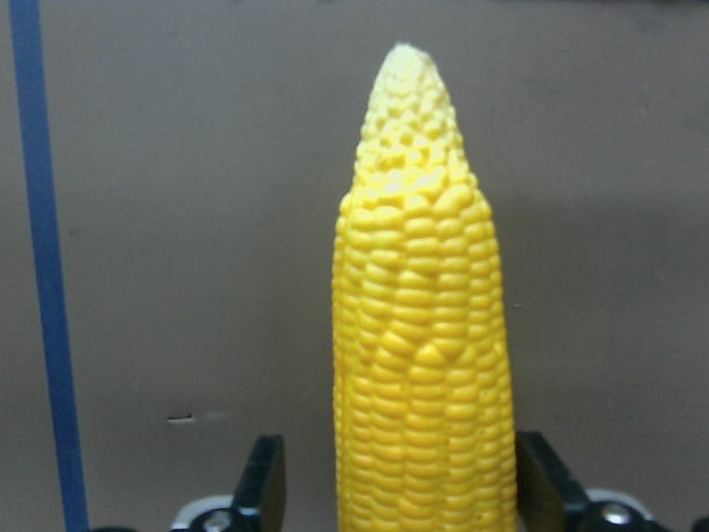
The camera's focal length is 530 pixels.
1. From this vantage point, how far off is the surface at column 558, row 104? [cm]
14 centimetres or so.
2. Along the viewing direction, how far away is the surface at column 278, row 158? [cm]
The depth is 16 centimetres.
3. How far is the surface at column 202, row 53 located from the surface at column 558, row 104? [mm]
~102 millimetres
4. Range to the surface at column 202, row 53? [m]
Approximately 0.15 metres.
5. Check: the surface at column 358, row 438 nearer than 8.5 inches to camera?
Yes.
